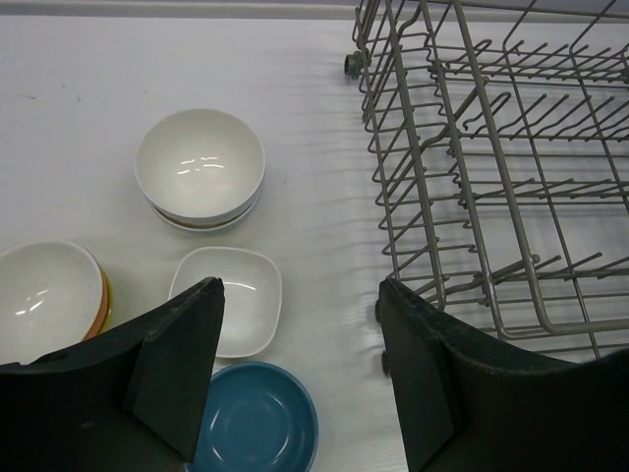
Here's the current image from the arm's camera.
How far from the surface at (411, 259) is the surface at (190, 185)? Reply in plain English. I get 0.227 meters.
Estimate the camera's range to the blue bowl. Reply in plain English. Close to 0.353 meters.
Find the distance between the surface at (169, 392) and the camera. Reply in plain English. Approximately 0.094 meters.
